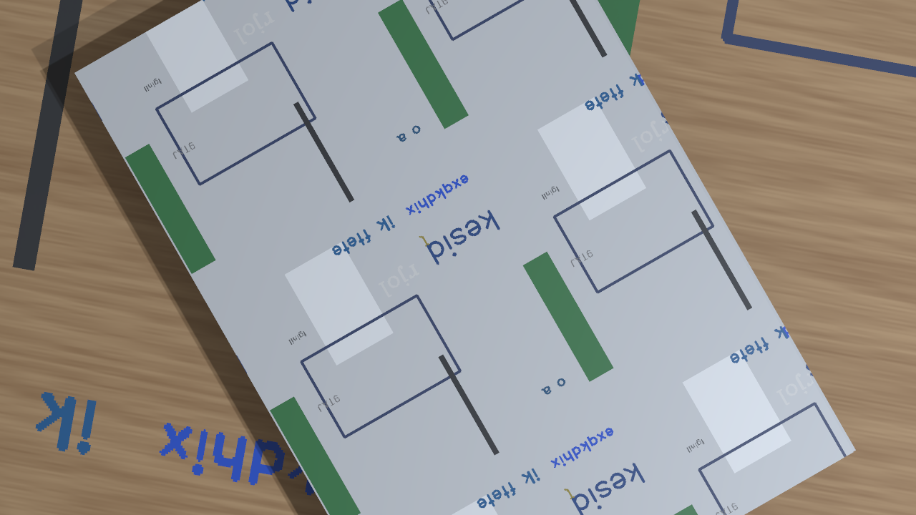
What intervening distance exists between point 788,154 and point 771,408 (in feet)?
0.275

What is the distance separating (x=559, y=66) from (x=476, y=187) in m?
0.045

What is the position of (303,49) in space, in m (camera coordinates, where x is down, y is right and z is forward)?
(-0.064, -0.048, 0.608)

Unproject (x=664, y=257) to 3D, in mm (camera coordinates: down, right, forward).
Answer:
(0, 63, 608)

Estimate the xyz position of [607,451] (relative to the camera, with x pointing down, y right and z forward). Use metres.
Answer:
(0.060, 0.046, 0.608)

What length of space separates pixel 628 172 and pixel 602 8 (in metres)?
0.051

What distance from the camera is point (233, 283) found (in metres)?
0.608

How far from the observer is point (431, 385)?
608 millimetres

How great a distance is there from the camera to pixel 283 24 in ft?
1.996

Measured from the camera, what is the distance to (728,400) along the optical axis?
0.608 m

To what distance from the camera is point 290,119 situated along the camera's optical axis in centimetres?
60.8

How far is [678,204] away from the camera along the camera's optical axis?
608 millimetres

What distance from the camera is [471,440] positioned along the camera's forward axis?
0.608 metres

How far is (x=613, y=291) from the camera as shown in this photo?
608mm

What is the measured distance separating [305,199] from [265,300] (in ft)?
0.110

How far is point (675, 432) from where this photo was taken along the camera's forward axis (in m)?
0.608

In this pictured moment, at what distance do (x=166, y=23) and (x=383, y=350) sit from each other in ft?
0.396

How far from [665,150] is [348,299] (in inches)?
4.24
